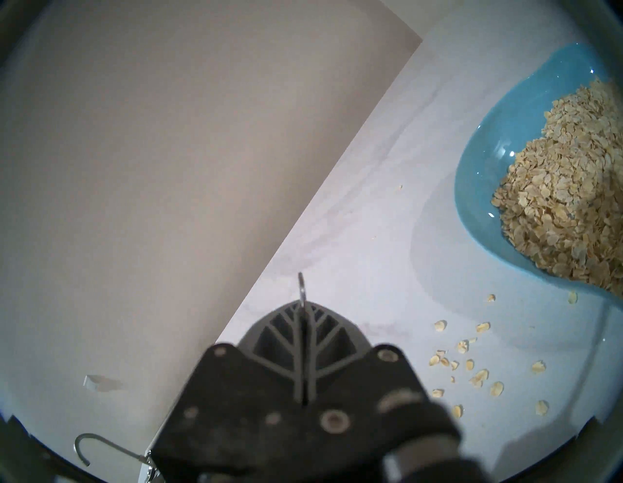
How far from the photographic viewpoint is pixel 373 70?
870 millimetres

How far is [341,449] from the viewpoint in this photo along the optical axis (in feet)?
0.131

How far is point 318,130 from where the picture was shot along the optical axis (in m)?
0.878

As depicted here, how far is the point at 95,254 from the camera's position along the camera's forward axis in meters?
0.780

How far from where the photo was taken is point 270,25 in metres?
0.747

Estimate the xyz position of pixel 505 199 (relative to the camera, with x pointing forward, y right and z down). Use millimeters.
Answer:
(173, 162, -32)

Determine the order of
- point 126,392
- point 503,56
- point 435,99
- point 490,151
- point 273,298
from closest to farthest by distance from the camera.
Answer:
point 490,151 < point 503,56 < point 435,99 < point 273,298 < point 126,392

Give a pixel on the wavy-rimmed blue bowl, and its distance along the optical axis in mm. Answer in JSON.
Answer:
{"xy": [506, 135], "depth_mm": 186}

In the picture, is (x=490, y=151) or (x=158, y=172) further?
(x=158, y=172)

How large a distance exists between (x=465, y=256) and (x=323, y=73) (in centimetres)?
90.2

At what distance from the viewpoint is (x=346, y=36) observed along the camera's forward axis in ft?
2.675

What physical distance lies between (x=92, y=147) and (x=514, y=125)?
1102 mm

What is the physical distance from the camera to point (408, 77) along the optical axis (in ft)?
2.063

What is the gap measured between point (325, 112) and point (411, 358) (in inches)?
35.21

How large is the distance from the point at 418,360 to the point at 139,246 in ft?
3.138

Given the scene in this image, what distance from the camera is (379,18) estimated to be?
821mm

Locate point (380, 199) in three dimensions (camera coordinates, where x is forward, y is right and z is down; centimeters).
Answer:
(39.2, 12.2, -6.6)

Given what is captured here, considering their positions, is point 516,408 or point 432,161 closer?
point 516,408
